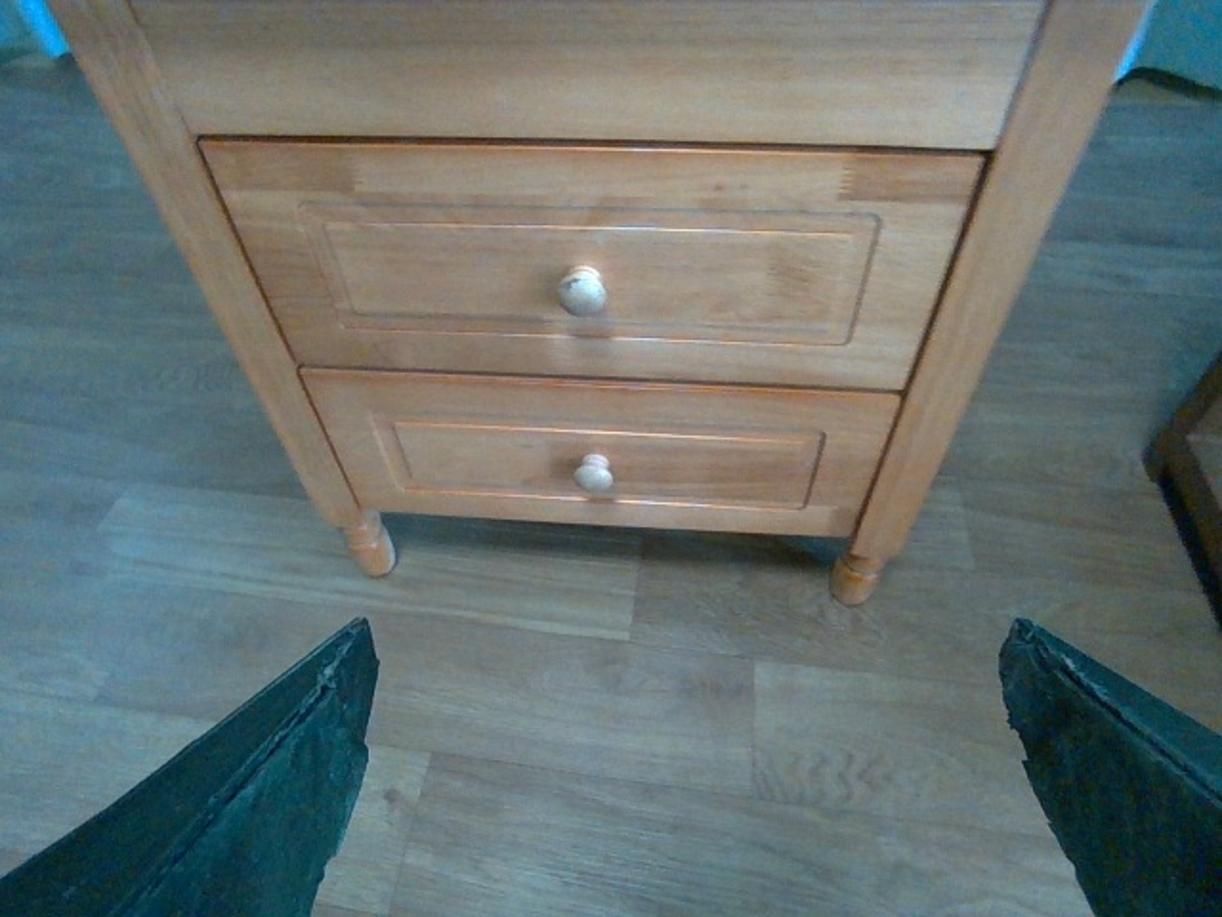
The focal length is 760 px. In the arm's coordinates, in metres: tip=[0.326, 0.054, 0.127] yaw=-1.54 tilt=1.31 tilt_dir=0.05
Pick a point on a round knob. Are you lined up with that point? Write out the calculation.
Round knob: pixel (583, 295)
Where the gripper would land if lowered straight down: below the picture
Gap right in the picture ≈ -0.031 m
Gap up in the picture ≈ 0.282 m
Picture right, in the arm's axes = (cos(yaw), sin(yaw)) = (cos(-1.54), sin(-1.54)) = (0.031, -1.000)
Picture up, in the arm's axes = (-sin(yaw), cos(yaw)) = (1.000, 0.031)
Move = gap right × picture right + gap up × picture up = -0.031 × (0.031, -1.000) + 0.282 × (1.000, 0.031) = (0.281, 0.040) m
New position = tip + move = (0.326, 0.054) + (0.281, 0.040) = (0.607, 0.094) m
Length of the move = √(0.281² + 0.040²) = 0.284 m
Lined up (within 0.02 m)? 0.284 ≥ 0.02, so no
